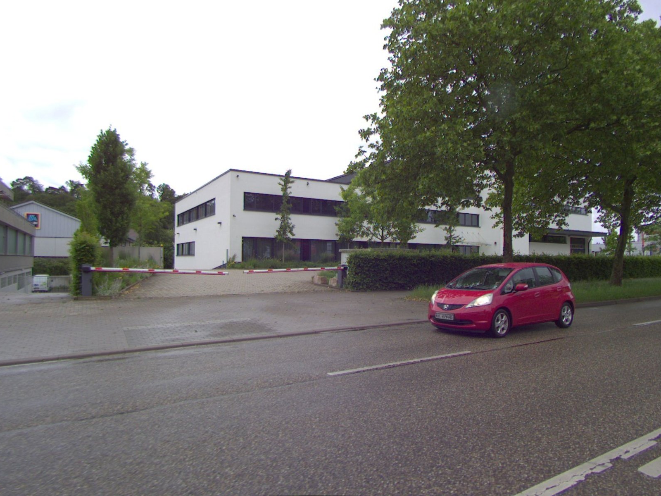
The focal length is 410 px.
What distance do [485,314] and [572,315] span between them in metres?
3.00

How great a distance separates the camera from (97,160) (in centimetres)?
1715

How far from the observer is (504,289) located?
9017 mm

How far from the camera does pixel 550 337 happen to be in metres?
8.00

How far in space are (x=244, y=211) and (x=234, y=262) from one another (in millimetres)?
4442

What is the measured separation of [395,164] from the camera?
15979mm

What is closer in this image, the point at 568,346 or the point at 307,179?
the point at 568,346

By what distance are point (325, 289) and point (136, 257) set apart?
1408 cm

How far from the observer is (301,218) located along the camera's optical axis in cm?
3374

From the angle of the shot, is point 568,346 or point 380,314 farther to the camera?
point 380,314

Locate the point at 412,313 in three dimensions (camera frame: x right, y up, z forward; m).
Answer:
(2.32, -1.79, 11.58)

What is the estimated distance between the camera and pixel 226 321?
9.68 m

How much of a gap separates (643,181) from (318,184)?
21785 mm

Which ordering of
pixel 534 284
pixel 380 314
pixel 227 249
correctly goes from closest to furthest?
1. pixel 534 284
2. pixel 380 314
3. pixel 227 249

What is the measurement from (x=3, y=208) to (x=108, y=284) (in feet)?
74.5

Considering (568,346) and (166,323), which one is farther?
(166,323)

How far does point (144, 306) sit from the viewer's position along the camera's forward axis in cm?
1155

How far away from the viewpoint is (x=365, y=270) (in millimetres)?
17881

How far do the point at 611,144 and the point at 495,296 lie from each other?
9441 mm

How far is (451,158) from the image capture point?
40.7 feet

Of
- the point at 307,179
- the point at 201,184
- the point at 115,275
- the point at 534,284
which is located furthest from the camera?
the point at 201,184

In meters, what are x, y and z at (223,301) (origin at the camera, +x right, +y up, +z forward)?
(-3.45, -1.66, 12.91)

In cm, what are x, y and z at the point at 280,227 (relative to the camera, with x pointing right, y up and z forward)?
(-381, 147, 3056)
